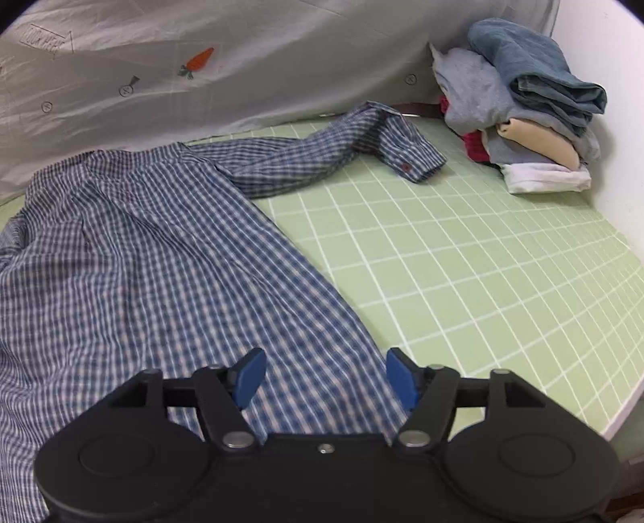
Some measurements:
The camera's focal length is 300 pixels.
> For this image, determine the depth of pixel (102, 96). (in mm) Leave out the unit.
331
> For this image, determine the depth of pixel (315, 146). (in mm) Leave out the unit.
383
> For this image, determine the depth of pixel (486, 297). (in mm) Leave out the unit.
290
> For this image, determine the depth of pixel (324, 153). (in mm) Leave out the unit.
376
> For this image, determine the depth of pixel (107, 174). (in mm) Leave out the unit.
351
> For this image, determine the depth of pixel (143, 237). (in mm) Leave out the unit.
274
